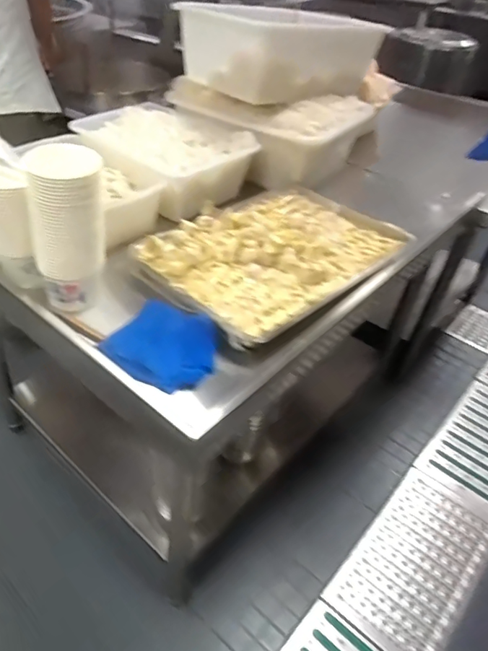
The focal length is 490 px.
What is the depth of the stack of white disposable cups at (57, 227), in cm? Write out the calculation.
Edges: (58, 142), (82, 311)
Physical span ≈ 32.5 cm
Span in pixels = √((82 − 58)² + (311 − 142)²) = 171 px
Depth = focal length × physical span / span in pixels = 490 × 32.5 / 171 = 93.1 cm
